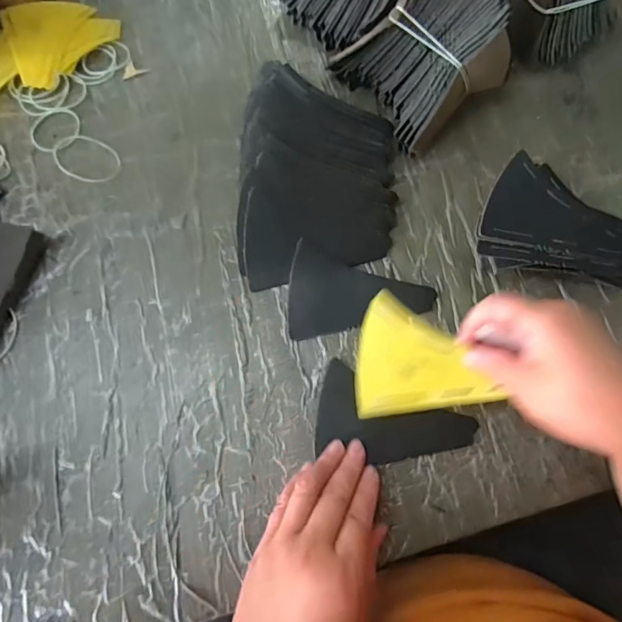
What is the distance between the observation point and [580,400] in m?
0.254

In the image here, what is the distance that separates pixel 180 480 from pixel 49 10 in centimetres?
47.8

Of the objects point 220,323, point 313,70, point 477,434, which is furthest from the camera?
point 313,70

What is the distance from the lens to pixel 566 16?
38.9cm

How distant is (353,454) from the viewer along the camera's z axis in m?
0.353

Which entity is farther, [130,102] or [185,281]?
[130,102]

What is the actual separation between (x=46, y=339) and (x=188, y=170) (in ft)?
0.605

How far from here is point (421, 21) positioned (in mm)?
390

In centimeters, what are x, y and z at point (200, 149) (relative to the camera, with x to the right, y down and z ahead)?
(-10.2, -15.5, 44.6)

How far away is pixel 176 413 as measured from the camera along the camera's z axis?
38.9 centimetres

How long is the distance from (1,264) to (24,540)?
0.211 m

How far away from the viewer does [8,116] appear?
0.464 meters

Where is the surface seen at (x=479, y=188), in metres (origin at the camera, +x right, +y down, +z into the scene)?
(0.159, -0.115, 0.408)

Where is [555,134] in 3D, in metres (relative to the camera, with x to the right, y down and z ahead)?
(0.237, -0.170, 0.409)

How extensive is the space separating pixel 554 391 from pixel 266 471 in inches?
8.56

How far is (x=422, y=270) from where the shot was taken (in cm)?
39.8

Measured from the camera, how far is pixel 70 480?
38.4 cm

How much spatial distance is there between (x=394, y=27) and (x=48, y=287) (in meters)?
0.379

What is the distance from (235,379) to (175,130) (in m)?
0.245

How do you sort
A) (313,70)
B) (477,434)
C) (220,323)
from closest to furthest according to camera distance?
(477,434)
(220,323)
(313,70)

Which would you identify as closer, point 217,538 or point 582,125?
point 217,538

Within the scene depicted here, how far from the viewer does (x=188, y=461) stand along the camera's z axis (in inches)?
14.91

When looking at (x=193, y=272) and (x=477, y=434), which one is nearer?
(x=477, y=434)
